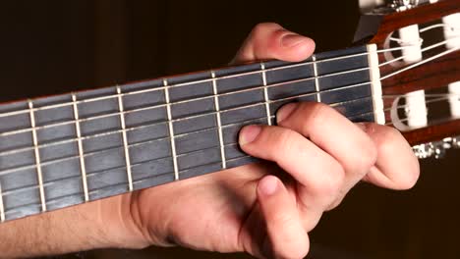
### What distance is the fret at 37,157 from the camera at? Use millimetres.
592

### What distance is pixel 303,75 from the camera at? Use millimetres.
674

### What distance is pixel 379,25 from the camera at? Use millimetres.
692

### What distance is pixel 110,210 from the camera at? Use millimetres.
781

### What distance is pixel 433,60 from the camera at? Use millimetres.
714

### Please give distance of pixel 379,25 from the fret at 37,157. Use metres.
0.230

